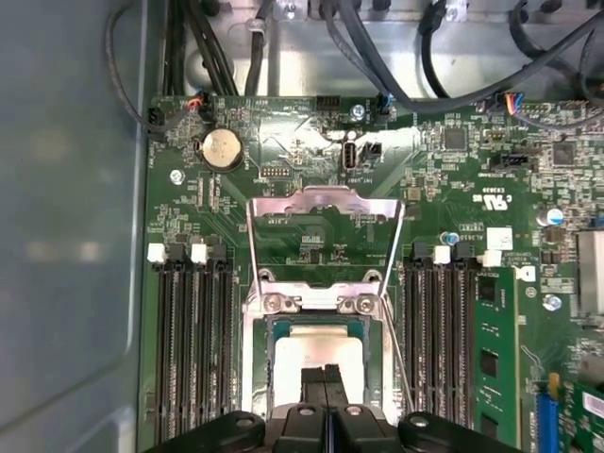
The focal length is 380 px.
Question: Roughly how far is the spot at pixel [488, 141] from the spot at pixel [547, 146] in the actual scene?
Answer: Around 3.2 cm

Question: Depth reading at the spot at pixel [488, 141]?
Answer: Around 19.7 cm

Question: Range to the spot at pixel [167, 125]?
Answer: Around 18.3 cm

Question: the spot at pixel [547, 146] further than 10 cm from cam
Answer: Yep

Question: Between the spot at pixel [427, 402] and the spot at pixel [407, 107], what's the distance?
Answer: Around 14.6 cm

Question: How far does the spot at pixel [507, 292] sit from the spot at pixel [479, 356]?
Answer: Around 3.7 cm

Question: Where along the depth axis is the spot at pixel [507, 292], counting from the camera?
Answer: Around 16.3 cm

